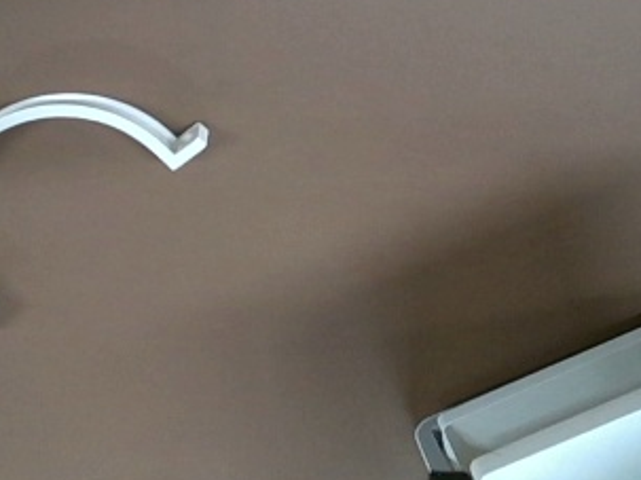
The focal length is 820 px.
The spot at (593, 290) has a depth from the camera of 578 mm.
The spot at (197, 214) has a depth from the camera of 495 mm.
The spot at (572, 26) has a depth from the camera of 487 mm.
The spot at (299, 168) has a depth from the camera of 494 mm.
The spot at (282, 153) has a depth from the camera of 488 mm.
